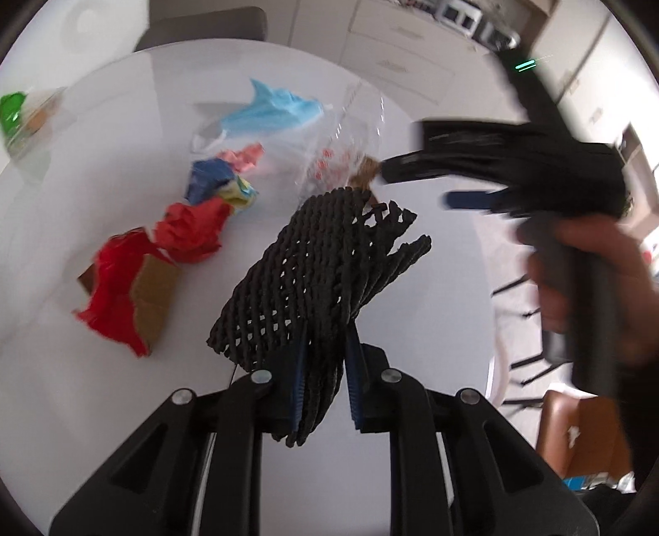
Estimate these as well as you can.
please estimate depth for pixel (223, 230)
Round it. -> 21 centimetres.
please estimate depth for pixel (378, 362)
Round it. -> Pixel (378, 362) sits about 9 centimetres away.
Hey, which is nearer the camera, pixel (242, 407) or pixel (150, 359)? -> Pixel (242, 407), by the look of it.
Of the two, pixel (309, 286) and pixel (281, 56), which one is farther back? -> Pixel (281, 56) is farther.
What's the straight distance from pixel (309, 286) over to pixel (281, 56)? Round it. -> approx 59 centimetres
how about pixel (152, 288), is it farther than 33 centimetres from the camera
Return a boolean. -> False
